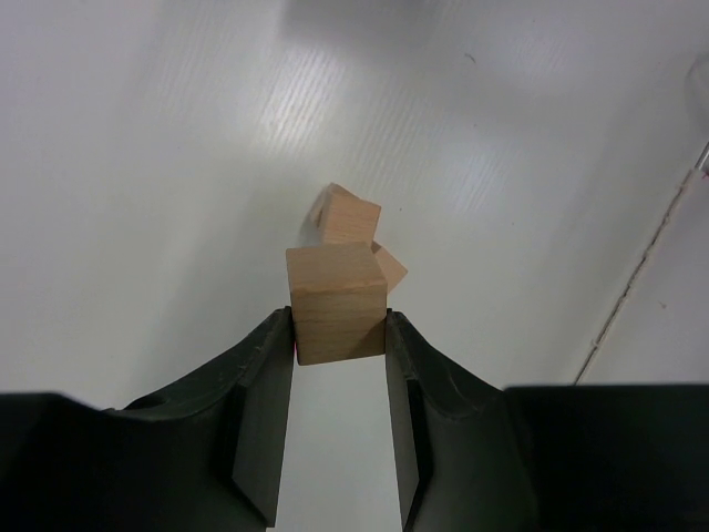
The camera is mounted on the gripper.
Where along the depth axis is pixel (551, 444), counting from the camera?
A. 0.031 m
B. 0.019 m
A
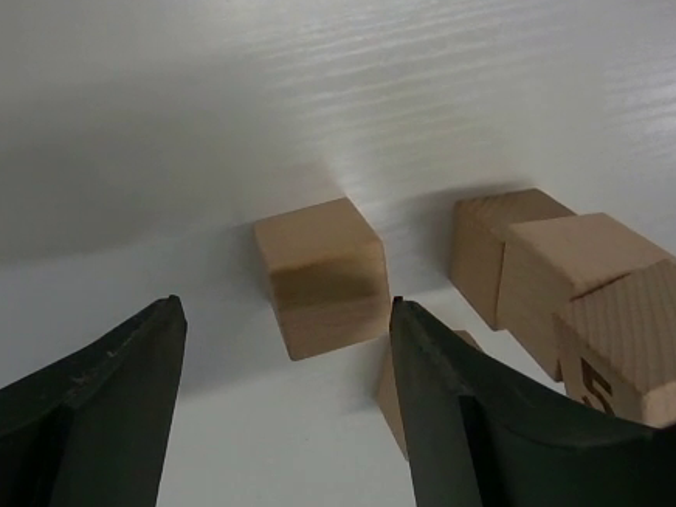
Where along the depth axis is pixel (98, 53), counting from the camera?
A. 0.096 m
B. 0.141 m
B
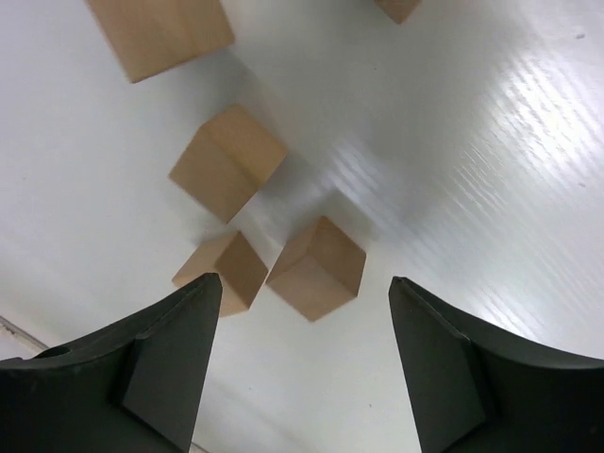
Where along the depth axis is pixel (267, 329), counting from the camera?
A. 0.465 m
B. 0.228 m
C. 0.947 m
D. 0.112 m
B
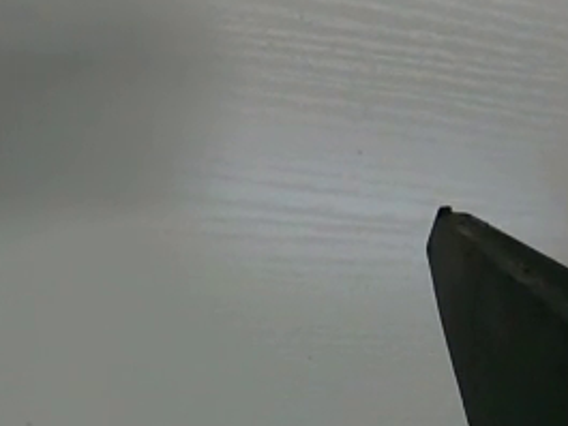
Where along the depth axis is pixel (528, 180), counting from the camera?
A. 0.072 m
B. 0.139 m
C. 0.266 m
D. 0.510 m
C
